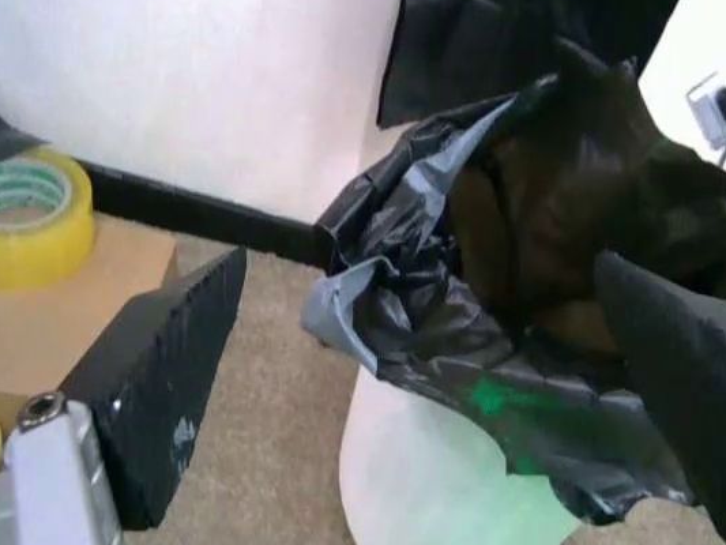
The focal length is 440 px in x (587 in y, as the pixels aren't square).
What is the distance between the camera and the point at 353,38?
1.653ft

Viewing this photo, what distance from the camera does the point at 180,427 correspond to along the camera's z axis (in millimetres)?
93

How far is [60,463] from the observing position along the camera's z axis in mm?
65

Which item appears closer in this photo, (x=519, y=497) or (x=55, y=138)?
(x=519, y=497)

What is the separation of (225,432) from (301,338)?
135 mm

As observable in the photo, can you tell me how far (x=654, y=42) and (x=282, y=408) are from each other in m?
0.50

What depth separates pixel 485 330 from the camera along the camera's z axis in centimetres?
23.5

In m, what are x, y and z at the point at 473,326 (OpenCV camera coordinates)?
(0.061, 0.022, 0.238)

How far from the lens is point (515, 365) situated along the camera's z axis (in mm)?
219

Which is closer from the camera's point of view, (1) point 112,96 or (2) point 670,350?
(2) point 670,350

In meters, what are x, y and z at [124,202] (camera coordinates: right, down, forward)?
(-0.306, -0.068, 0.581)

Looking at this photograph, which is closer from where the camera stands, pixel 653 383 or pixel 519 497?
pixel 653 383

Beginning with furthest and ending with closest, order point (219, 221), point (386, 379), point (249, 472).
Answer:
1. point (219, 221)
2. point (249, 472)
3. point (386, 379)

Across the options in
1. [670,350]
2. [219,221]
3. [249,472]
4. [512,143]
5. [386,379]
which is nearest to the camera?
[670,350]

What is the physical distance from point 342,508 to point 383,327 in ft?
0.92

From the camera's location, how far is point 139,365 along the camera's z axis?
0.262 feet

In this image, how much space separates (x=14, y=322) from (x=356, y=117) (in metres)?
0.38

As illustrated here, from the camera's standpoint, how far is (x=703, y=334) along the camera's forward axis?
8.4 cm

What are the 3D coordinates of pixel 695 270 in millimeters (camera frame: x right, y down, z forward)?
(206, -1, 260)

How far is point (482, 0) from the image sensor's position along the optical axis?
0.43 m

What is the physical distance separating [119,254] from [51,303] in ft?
0.25

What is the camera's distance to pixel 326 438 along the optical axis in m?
0.49

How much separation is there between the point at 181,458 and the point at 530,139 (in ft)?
0.77
